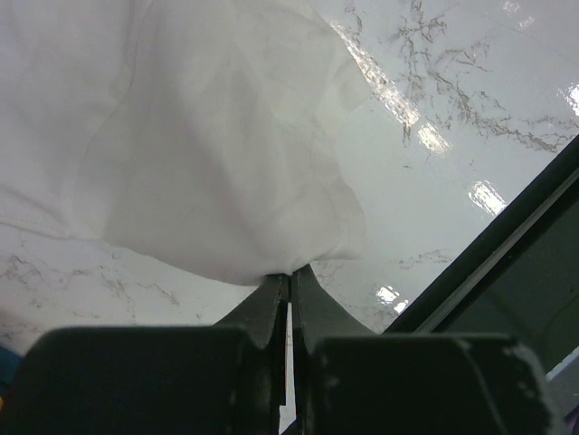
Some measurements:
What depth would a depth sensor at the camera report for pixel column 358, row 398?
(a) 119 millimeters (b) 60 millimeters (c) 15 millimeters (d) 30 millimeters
(d) 30 millimeters

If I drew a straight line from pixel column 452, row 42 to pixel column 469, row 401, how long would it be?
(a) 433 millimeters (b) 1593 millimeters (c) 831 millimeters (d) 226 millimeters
(d) 226 millimeters

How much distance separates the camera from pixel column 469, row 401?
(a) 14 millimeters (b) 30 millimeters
(b) 30 millimeters

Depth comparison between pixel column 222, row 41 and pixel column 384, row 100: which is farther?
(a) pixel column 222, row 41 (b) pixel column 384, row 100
(b) pixel column 384, row 100

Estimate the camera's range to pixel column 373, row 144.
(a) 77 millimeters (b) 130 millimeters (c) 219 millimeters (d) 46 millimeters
(c) 219 millimeters

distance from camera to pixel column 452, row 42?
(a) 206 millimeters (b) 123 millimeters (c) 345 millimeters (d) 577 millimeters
(a) 206 millimeters

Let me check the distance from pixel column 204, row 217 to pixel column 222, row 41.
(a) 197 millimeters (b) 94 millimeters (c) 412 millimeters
(b) 94 millimeters

